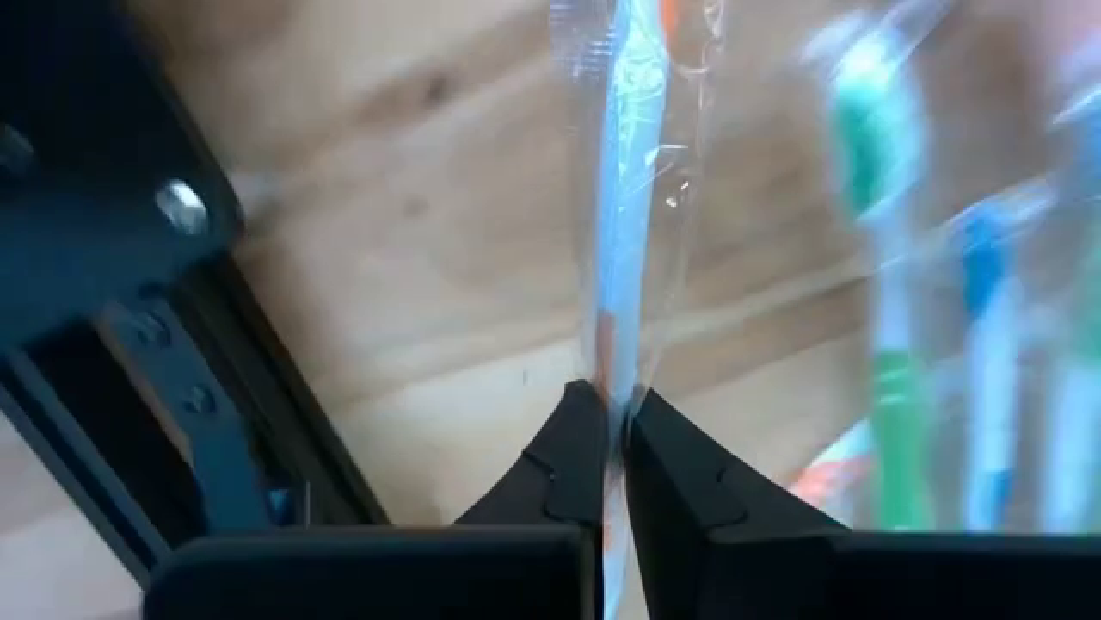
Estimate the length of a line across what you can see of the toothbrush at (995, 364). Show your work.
Real span ≈ 1.1 cm
Edge pixels: (970, 365), (1016, 364)
Span in pixels = √((1016 - 970)² + (365 - 364)²) = 46 px
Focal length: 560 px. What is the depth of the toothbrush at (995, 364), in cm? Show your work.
Distance from the camera = focal length × real span / span in pixels = 560 × 1.1 / 46 = 13.4 cm
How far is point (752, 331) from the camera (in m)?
0.143
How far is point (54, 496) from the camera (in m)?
0.190
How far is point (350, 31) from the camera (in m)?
0.129
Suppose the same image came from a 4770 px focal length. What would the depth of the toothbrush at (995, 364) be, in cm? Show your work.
Distance from the camera = focal length × real span / span in pixels = 4770 × 1.1 / 46 = 114.1 cm
